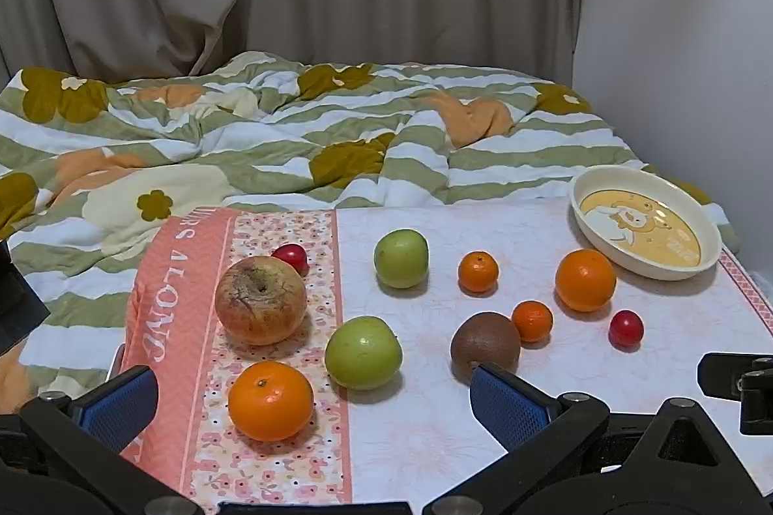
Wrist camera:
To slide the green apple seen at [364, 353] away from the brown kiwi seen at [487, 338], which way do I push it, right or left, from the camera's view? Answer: left
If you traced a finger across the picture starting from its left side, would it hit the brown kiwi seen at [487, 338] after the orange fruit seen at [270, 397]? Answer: yes
